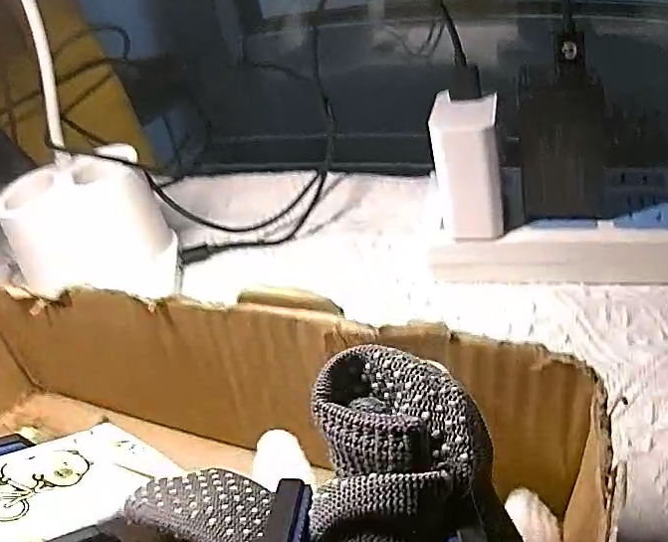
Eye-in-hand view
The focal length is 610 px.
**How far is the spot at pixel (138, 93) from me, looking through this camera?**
It's roughly 43.1 cm from the lens.

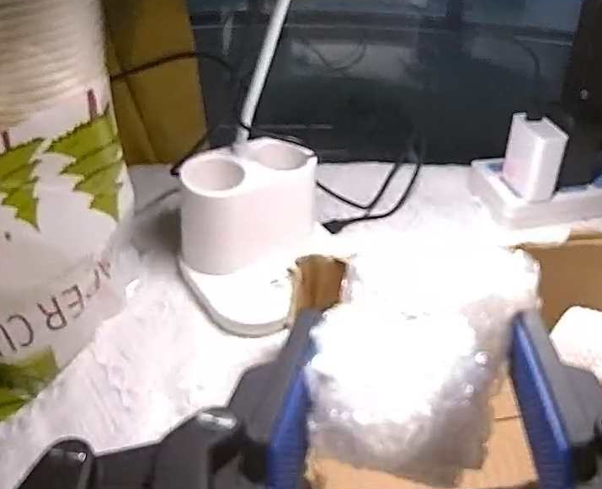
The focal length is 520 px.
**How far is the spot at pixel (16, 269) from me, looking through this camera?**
It's roughly 22.1 cm from the lens.

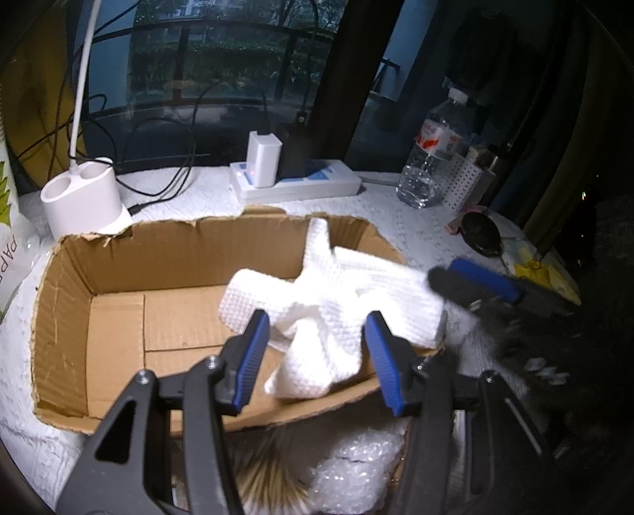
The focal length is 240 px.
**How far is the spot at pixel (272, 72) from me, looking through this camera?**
It's roughly 31.9 cm from the lens.

